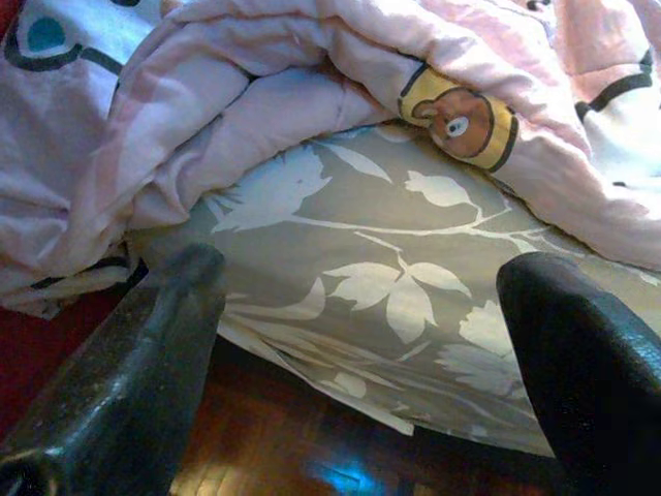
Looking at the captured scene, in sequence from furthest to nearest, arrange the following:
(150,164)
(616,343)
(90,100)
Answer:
(90,100)
(150,164)
(616,343)

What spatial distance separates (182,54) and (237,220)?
0.101m

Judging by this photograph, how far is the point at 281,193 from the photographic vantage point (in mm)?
273

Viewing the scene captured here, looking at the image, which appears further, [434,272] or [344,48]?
[434,272]

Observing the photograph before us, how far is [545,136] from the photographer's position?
232 mm

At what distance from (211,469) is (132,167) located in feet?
1.647

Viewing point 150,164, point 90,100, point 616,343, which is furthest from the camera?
point 90,100

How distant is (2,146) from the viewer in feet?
0.900

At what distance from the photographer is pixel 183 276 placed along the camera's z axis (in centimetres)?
8.1

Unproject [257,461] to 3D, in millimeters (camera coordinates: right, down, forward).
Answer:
(-107, 304, 578)

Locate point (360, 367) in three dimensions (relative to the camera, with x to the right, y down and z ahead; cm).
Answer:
(2.2, 10.5, 35.3)

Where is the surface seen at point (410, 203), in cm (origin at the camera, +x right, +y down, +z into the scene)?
(4.9, -2.5, 27.3)

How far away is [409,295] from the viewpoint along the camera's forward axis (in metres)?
0.272

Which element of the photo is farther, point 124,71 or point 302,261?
point 302,261

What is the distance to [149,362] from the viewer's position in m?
0.062

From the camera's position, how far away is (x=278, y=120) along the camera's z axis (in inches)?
10.09

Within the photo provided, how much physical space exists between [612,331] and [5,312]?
493mm

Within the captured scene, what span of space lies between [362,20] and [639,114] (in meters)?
0.208

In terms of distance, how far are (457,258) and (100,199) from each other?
208 mm

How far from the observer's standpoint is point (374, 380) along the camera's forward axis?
1.214ft

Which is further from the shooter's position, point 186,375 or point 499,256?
point 499,256

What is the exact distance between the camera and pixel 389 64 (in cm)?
23.7

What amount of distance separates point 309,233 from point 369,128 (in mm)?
83
